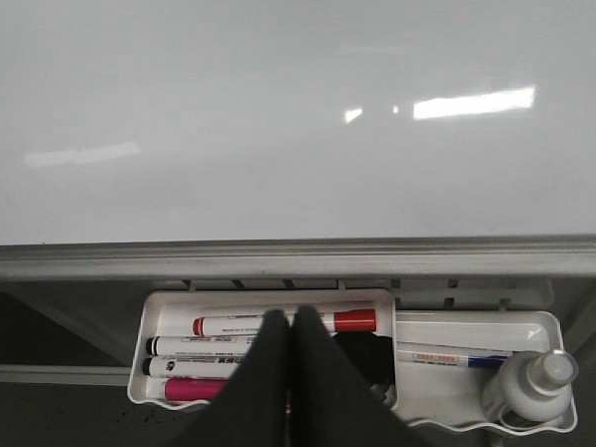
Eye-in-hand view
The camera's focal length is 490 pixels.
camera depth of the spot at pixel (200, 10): 210 millimeters
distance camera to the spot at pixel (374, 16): 206 millimeters
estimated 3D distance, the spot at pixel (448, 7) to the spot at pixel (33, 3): 182 millimeters
